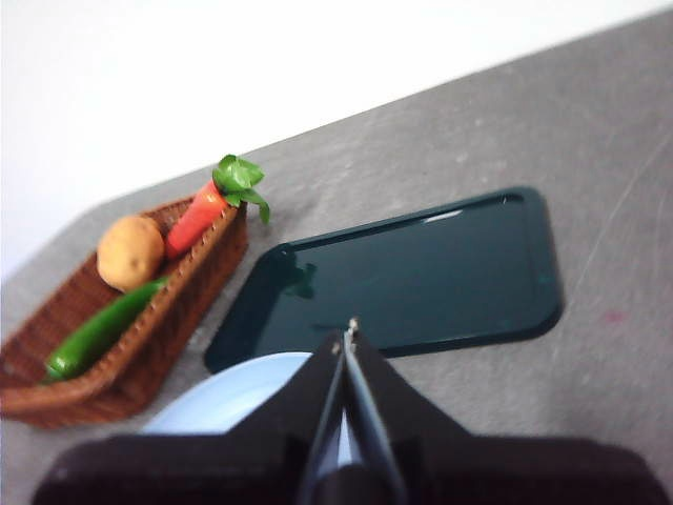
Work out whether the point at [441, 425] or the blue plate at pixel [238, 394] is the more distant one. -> The blue plate at pixel [238, 394]
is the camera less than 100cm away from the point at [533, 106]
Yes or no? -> Yes
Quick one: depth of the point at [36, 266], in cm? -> 83.3cm
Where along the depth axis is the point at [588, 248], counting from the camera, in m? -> 0.309m
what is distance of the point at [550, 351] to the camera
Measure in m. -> 0.259m
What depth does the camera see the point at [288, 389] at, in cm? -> 9.4cm
